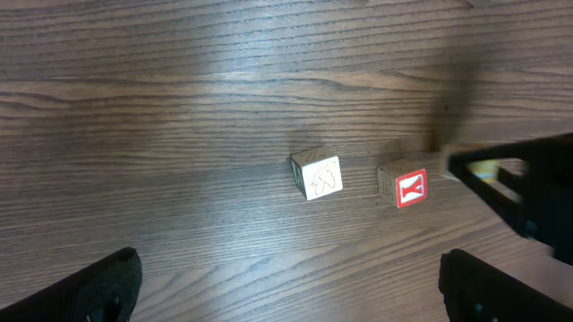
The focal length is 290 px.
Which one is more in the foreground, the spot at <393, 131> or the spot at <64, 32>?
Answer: The spot at <64, 32>.
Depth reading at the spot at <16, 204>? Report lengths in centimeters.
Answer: 20.1 cm.
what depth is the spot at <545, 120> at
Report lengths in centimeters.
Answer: 31.0 cm.
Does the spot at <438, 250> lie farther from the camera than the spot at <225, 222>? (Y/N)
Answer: Y.
